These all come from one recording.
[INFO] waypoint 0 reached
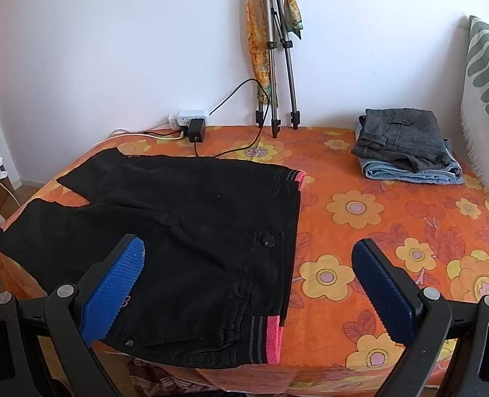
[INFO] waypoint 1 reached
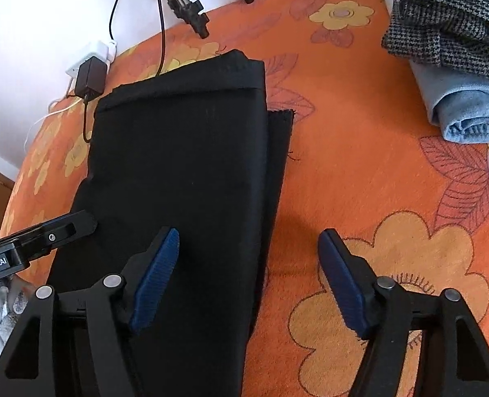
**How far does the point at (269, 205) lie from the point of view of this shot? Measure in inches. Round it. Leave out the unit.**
5

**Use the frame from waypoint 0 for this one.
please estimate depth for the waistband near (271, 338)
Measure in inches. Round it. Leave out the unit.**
9

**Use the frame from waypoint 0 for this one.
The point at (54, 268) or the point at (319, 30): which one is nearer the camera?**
point at (54, 268)

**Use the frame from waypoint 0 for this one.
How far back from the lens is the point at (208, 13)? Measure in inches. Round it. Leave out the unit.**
22

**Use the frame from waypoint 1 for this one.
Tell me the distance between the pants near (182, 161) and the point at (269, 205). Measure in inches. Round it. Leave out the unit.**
2

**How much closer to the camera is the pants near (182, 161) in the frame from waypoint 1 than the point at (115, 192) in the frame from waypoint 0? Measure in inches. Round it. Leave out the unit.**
13

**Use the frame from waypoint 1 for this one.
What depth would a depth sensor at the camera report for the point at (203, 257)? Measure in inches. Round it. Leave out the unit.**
5

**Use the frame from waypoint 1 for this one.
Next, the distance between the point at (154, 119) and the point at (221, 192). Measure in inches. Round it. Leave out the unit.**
3

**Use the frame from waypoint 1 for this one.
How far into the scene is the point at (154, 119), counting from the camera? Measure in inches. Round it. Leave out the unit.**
6

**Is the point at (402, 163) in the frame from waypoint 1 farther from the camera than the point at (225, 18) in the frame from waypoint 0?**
No.

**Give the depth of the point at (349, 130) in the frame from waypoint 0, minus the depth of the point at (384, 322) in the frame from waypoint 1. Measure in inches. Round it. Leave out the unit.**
24

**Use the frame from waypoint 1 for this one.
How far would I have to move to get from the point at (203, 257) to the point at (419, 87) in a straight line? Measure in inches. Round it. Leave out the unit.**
6

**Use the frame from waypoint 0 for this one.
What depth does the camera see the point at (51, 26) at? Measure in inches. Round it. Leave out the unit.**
25

